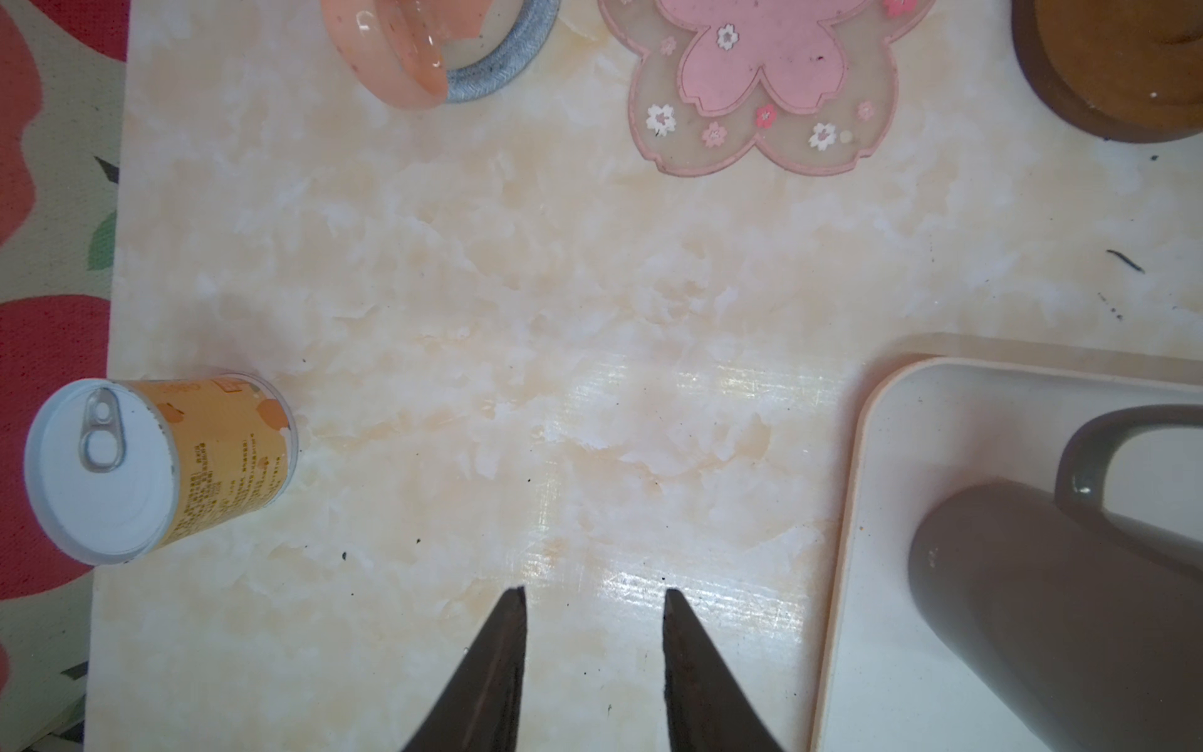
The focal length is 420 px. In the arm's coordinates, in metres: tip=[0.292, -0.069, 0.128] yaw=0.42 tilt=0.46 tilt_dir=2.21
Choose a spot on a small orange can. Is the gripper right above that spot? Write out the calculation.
Small orange can: at (163, 465)
Spot straight below the gripper: (619, 472)
Offset right in the picture ≈ -0.186 m
Offset up in the picture ≈ 0.013 m
Picture right, in the arm's axes = (cos(yaw), sin(yaw)) = (cos(0.42), sin(0.42)) = (0.913, 0.408)
Picture up, in the arm's axes = (-sin(yaw), cos(yaw)) = (-0.408, 0.913)
Move = offset right × picture right + offset up × picture up = -0.186 × (0.913, 0.408) + 0.013 × (-0.408, 0.913) = (-0.175, -0.064) m
Target = tip + move = (0.292, -0.069) + (-0.175, -0.064) = (0.117, -0.133) m
Distance to move = √((-0.175)² + (-0.064)²) = 0.186 m
Lined up (within 0.02 m)? 0.186 ≥ 0.02, so no
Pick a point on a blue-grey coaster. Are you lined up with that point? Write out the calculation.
Blue-grey coaster: at (514, 66)
Spot straight below the gripper: (619, 472)
Offset right in the picture ≈ -0.051 m
Offset up in the picture ≈ 0.188 m
Picture right, in the arm's axes = (cos(yaw), sin(yaw)) = (cos(0.42), sin(0.42)) = (0.913, 0.408)
Picture up, in the arm's axes = (-sin(yaw), cos(yaw)) = (-0.408, 0.913)
Move = offset right × picture right + offset up × picture up = -0.051 × (0.913, 0.408) + 0.188 × (-0.408, 0.913) = (-0.123, 0.151) m
Target = tip + move = (0.292, -0.069) + (-0.123, 0.151) = (0.169, 0.082) m
Distance to move = √((-0.123)² + 0.151²) = 0.195 m
Lined up (within 0.02 m)? 0.195 ≥ 0.02, so no
